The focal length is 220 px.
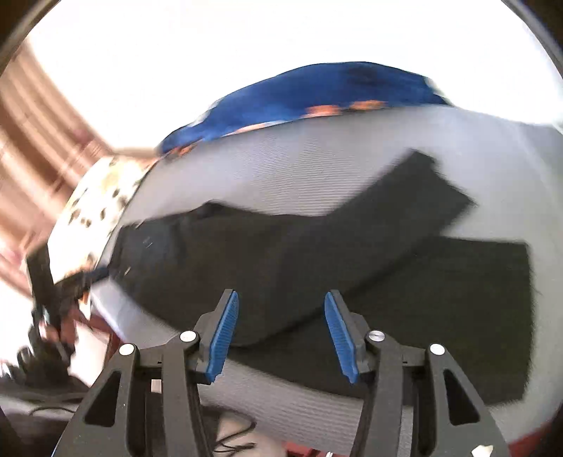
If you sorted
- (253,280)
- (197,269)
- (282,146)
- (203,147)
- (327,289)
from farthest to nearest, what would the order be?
(203,147) > (282,146) > (197,269) > (253,280) > (327,289)

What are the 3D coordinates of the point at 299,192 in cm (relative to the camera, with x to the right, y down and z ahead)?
(2.8, -7.2, 32.8)

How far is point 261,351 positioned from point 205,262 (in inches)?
6.53

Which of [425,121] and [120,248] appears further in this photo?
[120,248]

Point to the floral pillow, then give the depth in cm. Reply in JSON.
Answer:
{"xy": [99, 200], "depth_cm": 61.6}

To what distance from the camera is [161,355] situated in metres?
0.066

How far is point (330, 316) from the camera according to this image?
103 mm

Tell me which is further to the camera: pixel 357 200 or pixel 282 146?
pixel 282 146

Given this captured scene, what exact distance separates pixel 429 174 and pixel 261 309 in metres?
0.292

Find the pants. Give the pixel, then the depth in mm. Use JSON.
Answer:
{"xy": [316, 267], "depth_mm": 245}

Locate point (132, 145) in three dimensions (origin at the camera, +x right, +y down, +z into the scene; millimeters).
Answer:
(-734, -462, 817)

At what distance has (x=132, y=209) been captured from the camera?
61.6 cm

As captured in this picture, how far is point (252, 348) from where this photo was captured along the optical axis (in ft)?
0.738

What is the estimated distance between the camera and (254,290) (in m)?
0.264

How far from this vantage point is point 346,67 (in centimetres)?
32.9

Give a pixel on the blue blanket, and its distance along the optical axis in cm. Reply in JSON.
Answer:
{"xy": [316, 95], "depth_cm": 38.1}

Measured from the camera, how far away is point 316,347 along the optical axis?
199 mm

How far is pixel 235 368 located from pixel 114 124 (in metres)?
1.125

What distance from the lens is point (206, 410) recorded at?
0.201 meters

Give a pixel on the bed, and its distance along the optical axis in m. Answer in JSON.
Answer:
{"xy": [282, 165], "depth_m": 0.380}

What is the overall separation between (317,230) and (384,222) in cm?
8.4
